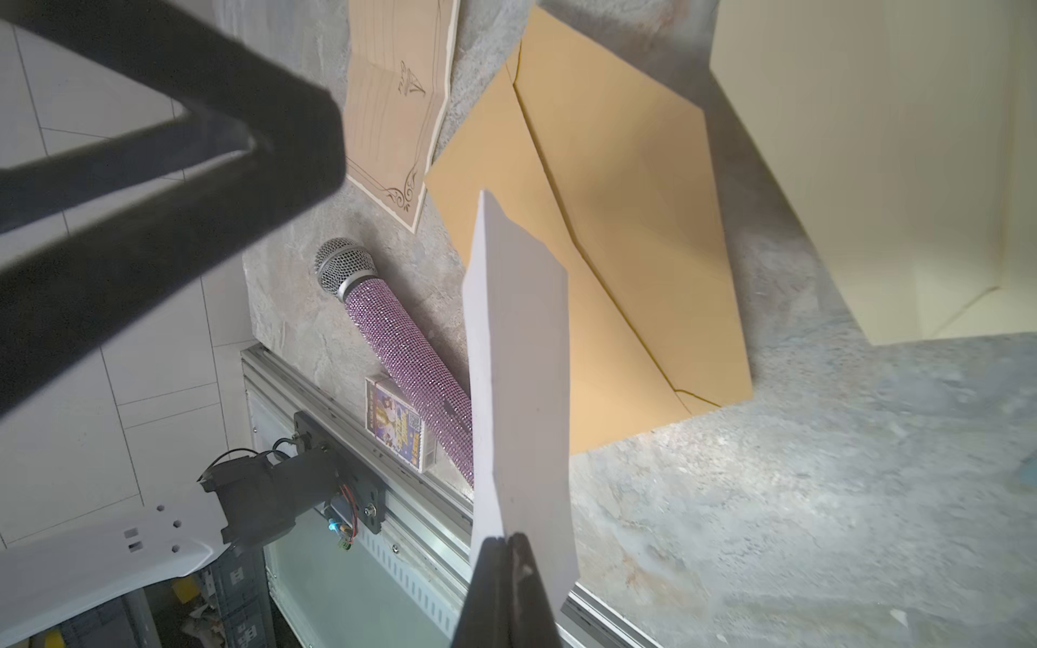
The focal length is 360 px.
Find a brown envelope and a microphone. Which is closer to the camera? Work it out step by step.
Brown envelope: at (585, 147), depth ≈ 20.4 cm
Microphone: at (343, 264), depth ≈ 31.1 cm
Depths: 20.4 < 31.1
Closer to the camera: brown envelope
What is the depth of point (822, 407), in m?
0.16
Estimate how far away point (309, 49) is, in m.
0.34
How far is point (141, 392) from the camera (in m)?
0.55
